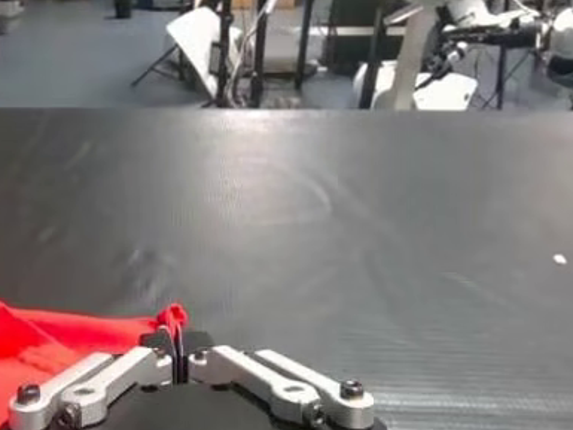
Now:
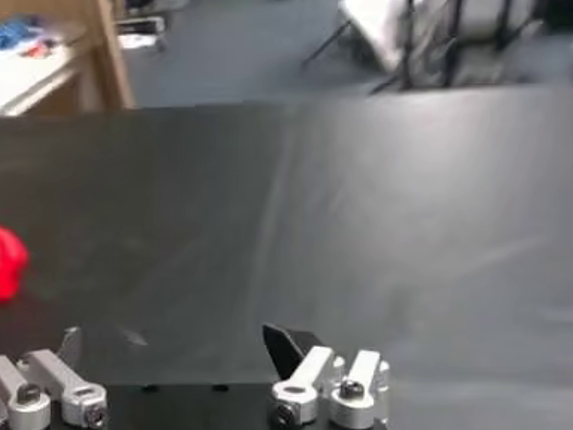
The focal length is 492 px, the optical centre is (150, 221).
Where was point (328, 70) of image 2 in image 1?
[155, 92]
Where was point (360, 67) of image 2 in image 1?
[185, 91]
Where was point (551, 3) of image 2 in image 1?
[338, 50]
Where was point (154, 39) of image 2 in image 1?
out of view
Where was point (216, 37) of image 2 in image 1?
[51, 50]
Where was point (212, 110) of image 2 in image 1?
out of view
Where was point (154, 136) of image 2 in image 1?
out of view
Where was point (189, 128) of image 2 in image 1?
out of view
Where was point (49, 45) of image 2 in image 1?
out of view
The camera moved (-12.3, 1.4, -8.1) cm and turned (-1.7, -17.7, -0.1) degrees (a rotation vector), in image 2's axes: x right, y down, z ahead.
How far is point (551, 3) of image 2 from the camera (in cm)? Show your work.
In image 1: (338, 50)
Lens distortion: too large to triangulate
Depth ≈ 296.8 cm
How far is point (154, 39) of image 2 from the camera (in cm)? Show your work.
In image 1: out of view, so can't triangulate
Depth ≈ 443.0 cm
